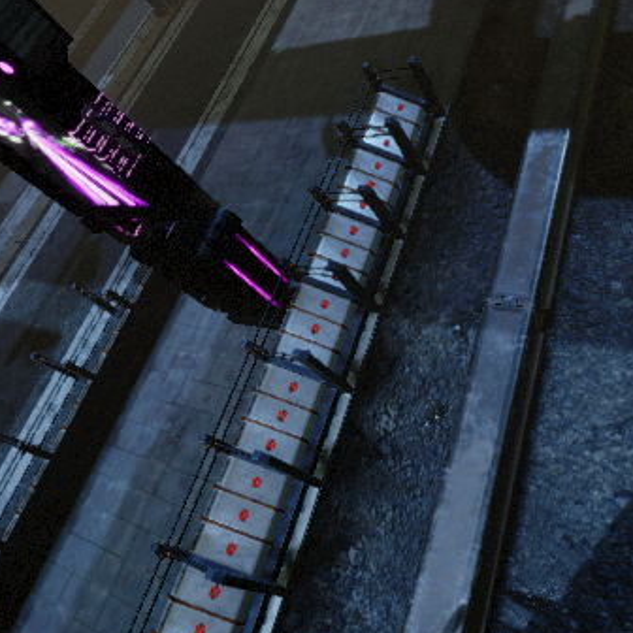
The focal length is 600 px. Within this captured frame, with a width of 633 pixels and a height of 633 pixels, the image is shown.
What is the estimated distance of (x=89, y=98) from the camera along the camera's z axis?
18.8 feet

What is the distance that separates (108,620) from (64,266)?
711cm

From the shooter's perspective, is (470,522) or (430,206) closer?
(470,522)

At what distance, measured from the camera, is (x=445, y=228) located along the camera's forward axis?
30.3 ft

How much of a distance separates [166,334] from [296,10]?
27.2ft

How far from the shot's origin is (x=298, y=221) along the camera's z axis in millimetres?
10144

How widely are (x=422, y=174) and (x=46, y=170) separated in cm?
526

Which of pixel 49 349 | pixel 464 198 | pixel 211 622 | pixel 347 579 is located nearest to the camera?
pixel 211 622

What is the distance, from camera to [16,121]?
6.18 metres

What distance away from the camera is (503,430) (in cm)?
732

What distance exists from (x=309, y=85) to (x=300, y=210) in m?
3.25

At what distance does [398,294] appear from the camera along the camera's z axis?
8.72m

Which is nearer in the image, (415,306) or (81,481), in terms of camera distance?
(415,306)

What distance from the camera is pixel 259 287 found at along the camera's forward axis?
326 inches

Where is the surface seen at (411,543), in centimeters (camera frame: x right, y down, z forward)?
(122, 276, 792)

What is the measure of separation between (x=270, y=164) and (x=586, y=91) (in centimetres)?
578

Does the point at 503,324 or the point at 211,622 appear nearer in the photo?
the point at 211,622

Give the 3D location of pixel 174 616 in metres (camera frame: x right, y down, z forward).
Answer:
(-1.51, 3.20, 7.26)

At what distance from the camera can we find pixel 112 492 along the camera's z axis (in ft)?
31.1

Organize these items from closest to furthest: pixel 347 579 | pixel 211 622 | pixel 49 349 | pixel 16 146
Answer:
1. pixel 16 146
2. pixel 211 622
3. pixel 347 579
4. pixel 49 349

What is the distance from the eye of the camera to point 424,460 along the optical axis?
8.22m

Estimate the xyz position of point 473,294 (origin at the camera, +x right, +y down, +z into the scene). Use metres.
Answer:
(2.38, -0.37, 8.92)

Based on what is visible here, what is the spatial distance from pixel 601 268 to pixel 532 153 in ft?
6.69
